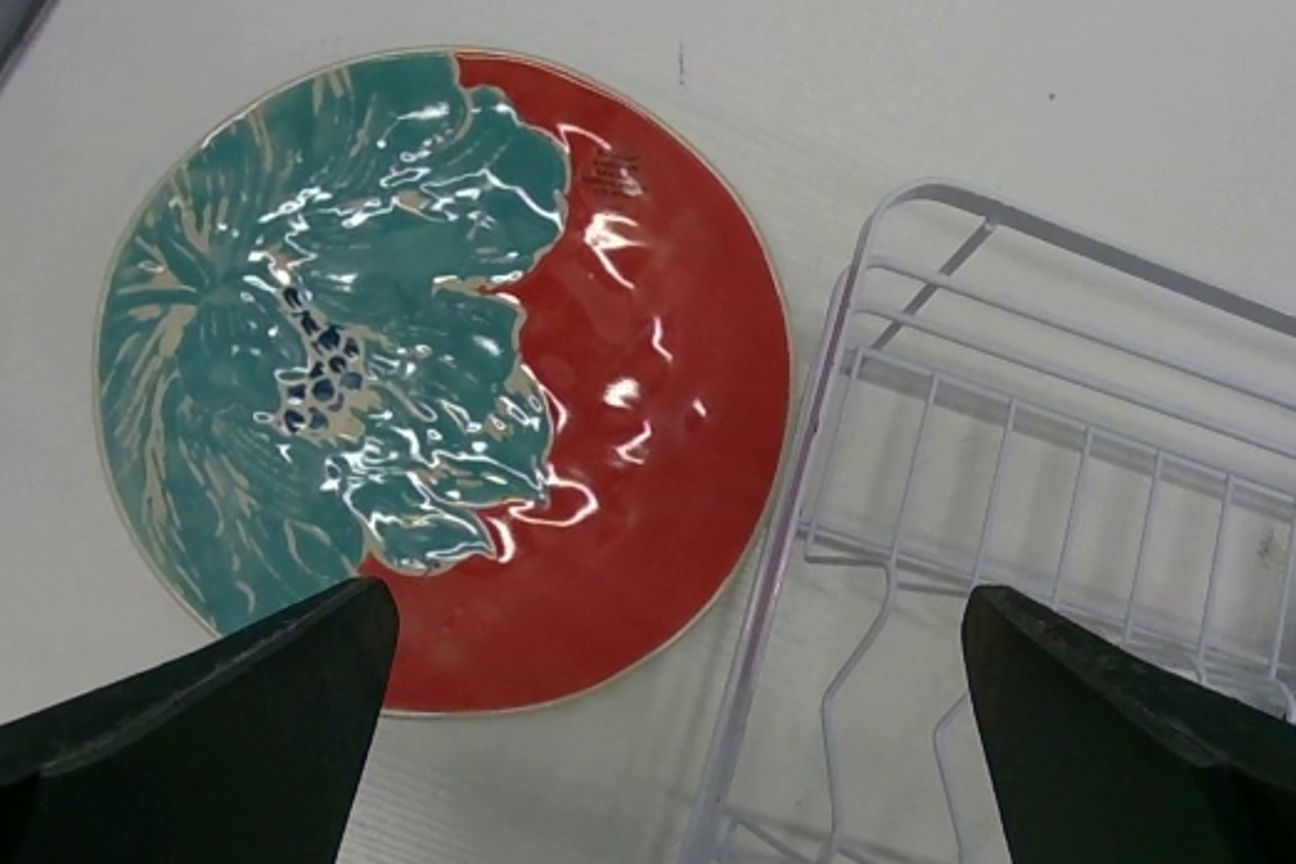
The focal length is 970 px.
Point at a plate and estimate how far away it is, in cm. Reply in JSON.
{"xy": [440, 336], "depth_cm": 31.8}
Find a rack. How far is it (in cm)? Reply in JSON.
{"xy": [1048, 413], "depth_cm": 36.2}
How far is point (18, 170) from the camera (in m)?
0.308
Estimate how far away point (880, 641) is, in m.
0.343
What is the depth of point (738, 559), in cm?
31.0
